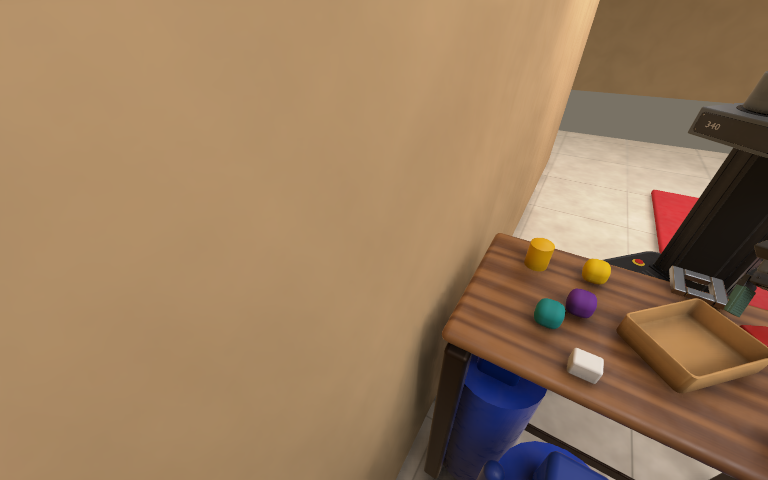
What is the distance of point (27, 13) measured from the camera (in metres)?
0.097

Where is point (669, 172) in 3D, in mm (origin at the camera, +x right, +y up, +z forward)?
(2559, 605, 2756)

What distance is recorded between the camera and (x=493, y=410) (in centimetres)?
68.3

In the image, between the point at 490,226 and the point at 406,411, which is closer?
the point at 406,411

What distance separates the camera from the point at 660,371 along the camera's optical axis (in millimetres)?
514

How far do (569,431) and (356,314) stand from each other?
3.860 feet

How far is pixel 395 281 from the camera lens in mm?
449

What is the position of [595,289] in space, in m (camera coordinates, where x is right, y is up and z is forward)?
(0.468, -0.110, 0.680)

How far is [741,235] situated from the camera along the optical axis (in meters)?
1.090

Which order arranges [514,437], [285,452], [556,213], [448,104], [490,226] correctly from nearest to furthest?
[285,452] → [448,104] → [514,437] → [490,226] → [556,213]

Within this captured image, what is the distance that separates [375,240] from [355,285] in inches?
2.20

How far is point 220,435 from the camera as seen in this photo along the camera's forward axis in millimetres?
232

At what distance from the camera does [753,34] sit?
4126 mm

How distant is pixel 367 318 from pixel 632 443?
4.148 ft

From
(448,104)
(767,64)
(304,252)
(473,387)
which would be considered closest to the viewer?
(304,252)

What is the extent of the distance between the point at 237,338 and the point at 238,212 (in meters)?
0.093

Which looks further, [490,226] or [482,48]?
[490,226]

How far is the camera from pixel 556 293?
673 mm

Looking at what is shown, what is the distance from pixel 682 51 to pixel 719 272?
5.440 m

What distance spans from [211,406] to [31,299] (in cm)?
13.6

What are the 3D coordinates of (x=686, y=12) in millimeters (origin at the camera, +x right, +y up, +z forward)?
(4258, 3202, 4329)

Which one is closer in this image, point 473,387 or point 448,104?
point 448,104

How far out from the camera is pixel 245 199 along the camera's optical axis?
187 mm
